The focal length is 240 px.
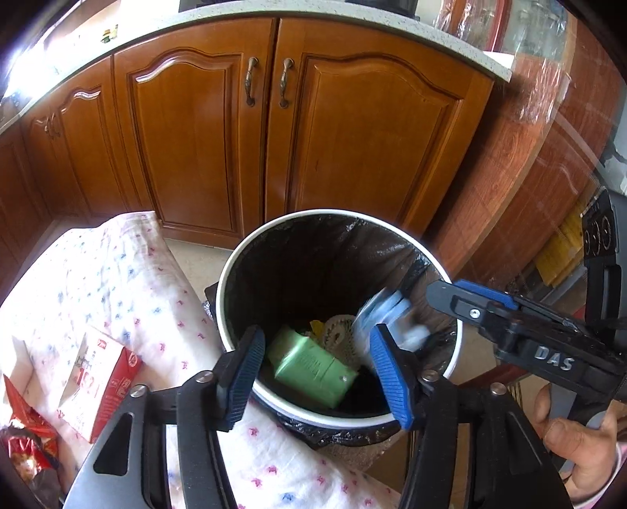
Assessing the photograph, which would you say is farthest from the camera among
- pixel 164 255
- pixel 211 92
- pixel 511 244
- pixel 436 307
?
pixel 511 244

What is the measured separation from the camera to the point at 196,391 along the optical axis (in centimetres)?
6.7

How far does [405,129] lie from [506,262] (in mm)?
444

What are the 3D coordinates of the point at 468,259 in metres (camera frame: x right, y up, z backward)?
(0.398, 0.022, -0.547)

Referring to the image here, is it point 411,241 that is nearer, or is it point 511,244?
point 411,241

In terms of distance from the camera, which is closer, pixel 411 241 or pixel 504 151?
pixel 411 241

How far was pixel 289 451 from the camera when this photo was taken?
121 mm

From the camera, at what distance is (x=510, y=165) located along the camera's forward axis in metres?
0.372

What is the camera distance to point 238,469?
0.349 feet

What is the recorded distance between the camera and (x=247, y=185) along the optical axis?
572 mm

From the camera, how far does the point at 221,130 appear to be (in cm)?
45.8

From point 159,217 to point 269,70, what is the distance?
0.596m

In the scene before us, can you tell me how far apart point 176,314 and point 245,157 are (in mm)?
458

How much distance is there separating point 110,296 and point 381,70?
53.8 cm

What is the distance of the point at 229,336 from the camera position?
138 mm

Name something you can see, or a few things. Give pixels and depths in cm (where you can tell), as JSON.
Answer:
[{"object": "black-lined bin", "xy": [234, 274], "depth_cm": 17.8}, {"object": "patterned cloth", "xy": [117, 274], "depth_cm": 17.8}, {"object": "red wrapper", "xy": [23, 438]}, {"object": "pale speckled countertop", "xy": [352, 19]}, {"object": "green carton", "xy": [311, 361]}, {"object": "red-and-white carton", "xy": [98, 371]}]

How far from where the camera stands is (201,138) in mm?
472

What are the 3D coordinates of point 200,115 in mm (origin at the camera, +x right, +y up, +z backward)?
(-267, 349, -425)
